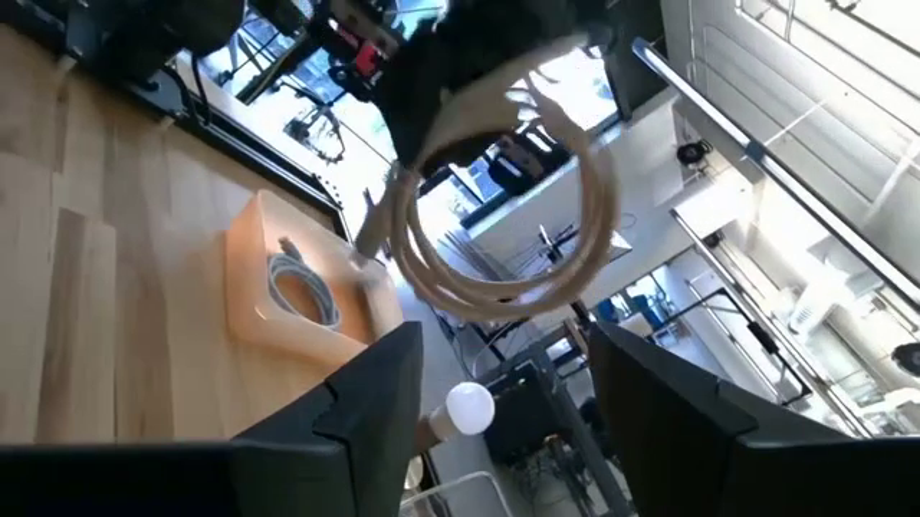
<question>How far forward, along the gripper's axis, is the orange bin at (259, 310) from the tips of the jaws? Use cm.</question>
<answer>Around 31.5 centimetres</answer>
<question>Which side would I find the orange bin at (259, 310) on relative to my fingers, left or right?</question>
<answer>Left</answer>
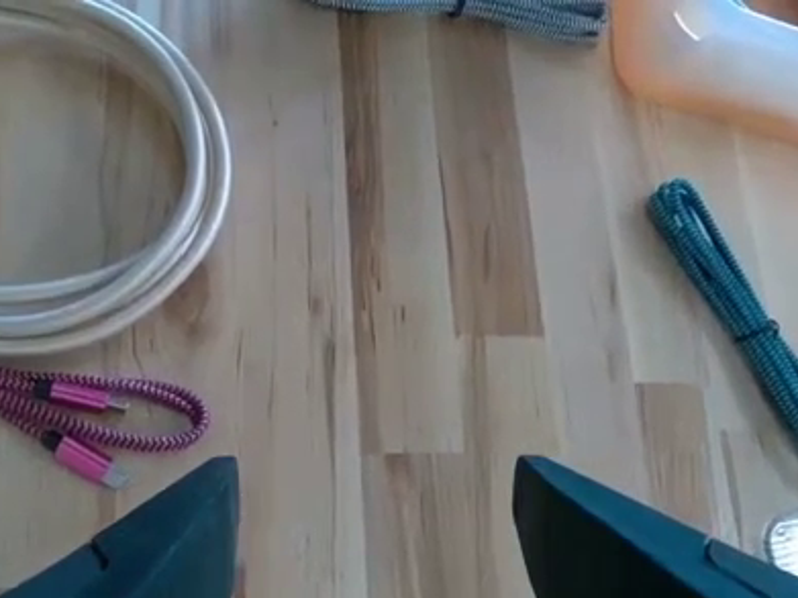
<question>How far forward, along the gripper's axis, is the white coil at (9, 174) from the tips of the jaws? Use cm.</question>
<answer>Around 15.9 centimetres</answer>
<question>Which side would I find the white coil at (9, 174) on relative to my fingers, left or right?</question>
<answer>Left</answer>
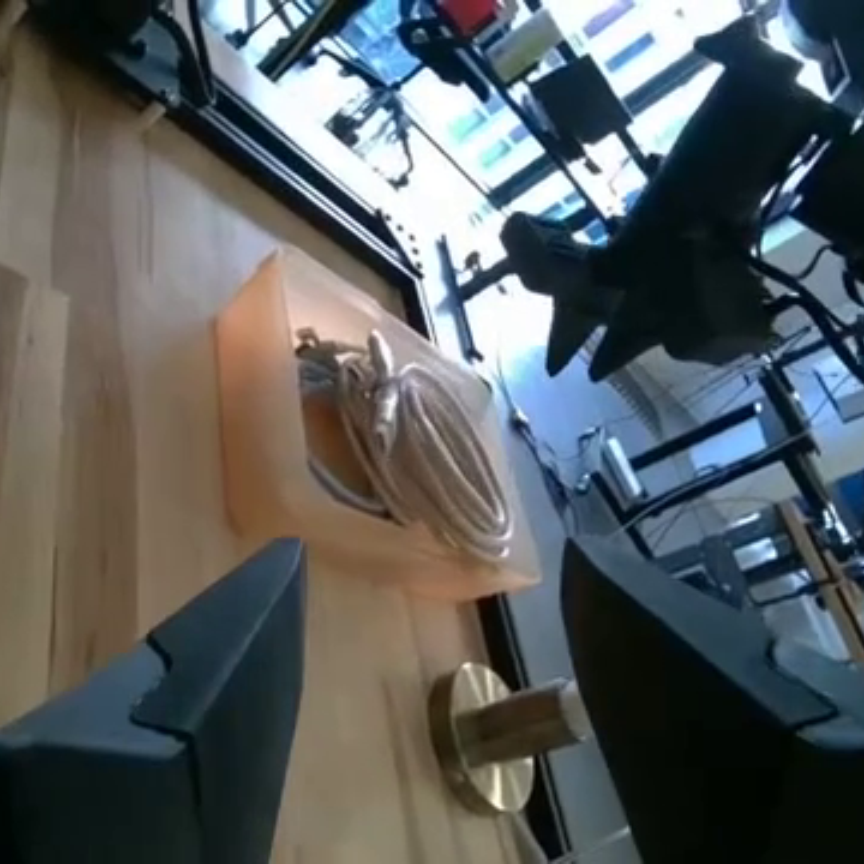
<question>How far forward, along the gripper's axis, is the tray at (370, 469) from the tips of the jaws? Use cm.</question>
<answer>Around 35.7 centimetres</answer>
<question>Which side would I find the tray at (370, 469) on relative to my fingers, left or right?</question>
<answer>Left</answer>
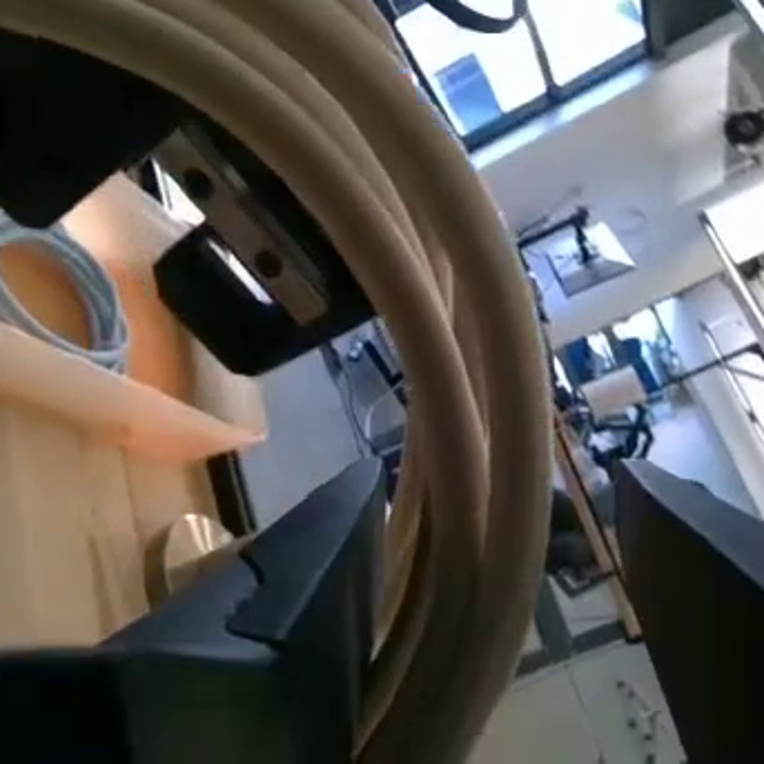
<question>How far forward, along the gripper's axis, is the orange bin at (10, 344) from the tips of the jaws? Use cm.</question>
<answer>Around 25.5 centimetres</answer>
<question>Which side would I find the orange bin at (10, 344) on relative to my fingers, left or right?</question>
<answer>Left</answer>
